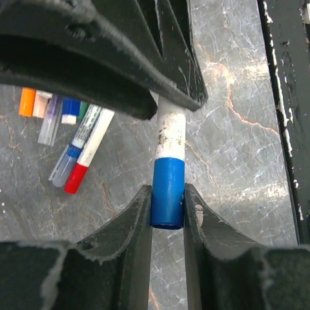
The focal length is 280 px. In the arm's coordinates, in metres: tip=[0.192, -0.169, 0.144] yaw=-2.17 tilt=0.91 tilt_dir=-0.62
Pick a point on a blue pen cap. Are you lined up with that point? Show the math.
Blue pen cap: pixel (167, 188)
Spot straight below the gripper: (167, 190)
Gap right in the picture ≈ 0.000 m
Gap up in the picture ≈ 0.004 m
Picture right, in the arm's axes = (cos(yaw), sin(yaw)) = (cos(-2.17), sin(-2.17)) = (-0.564, -0.826)
Picture up, in the arm's axes = (-sin(yaw), cos(yaw)) = (0.826, -0.564)
Move = gap right * picture right + gap up * picture up = 0.000 * (-0.564, -0.826) + 0.004 * (0.826, -0.564) = (0.003, -0.002) m
Target = tip + move = (0.192, -0.169) + (0.003, -0.002) = (0.195, -0.171) m
Distance to move = sqrt(0.003^2 + (-0.002)^2) = 0.004 m
Lined up (within 0.02 m)? 0.004 < 0.02, so yes
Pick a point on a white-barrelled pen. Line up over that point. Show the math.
White-barrelled pen: pixel (171, 132)
Spot straight below the gripper: (167, 190)
Gap right in the picture ≈ 0.002 m
Gap up in the picture ≈ 0.029 m
Picture right, in the arm's axes = (cos(yaw), sin(yaw)) = (cos(-2.17), sin(-2.17)) = (-0.564, -0.826)
Picture up, in the arm's axes = (-sin(yaw), cos(yaw)) = (0.826, -0.564)
Move = gap right * picture right + gap up * picture up = 0.002 * (-0.564, -0.826) + 0.029 * (0.826, -0.564) = (0.023, -0.018) m
Target = tip + move = (0.192, -0.169) + (0.023, -0.018) = (0.215, -0.187) m
Distance to move = sqrt(0.023^2 + (-0.018)^2) = 0.029 m
Lined up before moving (within 0.02 m)? 0.029 >= 0.02, so no
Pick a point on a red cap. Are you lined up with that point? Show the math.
Red cap: pixel (77, 178)
Spot straight below the gripper: (167, 190)
Gap right in the picture ≈ -0.085 m
Gap up in the picture ≈ 0.002 m
Picture right, in the arm's axes = (cos(yaw), sin(yaw)) = (cos(-2.17), sin(-2.17)) = (-0.564, -0.826)
Picture up, in the arm's axes = (-sin(yaw), cos(yaw)) = (0.826, -0.564)
Move = gap right * picture right + gap up * picture up = -0.085 * (-0.564, -0.826) + 0.002 * (0.826, -0.564) = (0.050, 0.069) m
Target = tip + move = (0.192, -0.169) + (0.050, 0.069) = (0.242, -0.100) m
Distance to move = sqrt(0.050^2 + 0.069^2) = 0.085 m
Lined up (within 0.02 m)? 0.085 >= 0.02, so no
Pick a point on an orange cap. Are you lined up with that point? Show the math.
Orange cap: pixel (26, 102)
Spot straight below the gripper: (167, 190)
Gap right in the picture ≈ -0.133 m
Gap up in the picture ≈ 0.074 m
Picture right, in the arm's axes = (cos(yaw), sin(yaw)) = (cos(-2.17), sin(-2.17)) = (-0.564, -0.826)
Picture up, in the arm's axes = (-sin(yaw), cos(yaw)) = (0.826, -0.564)
Move = gap right * picture right + gap up * picture up = -0.133 * (-0.564, -0.826) + 0.074 * (0.826, -0.564) = (0.136, 0.068) m
Target = tip + move = (0.192, -0.169) + (0.136, 0.068) = (0.328, -0.101) m
Distance to move = sqrt(0.136^2 + 0.068^2) = 0.152 m
Lined up (within 0.02 m)? 0.152 >= 0.02, so no
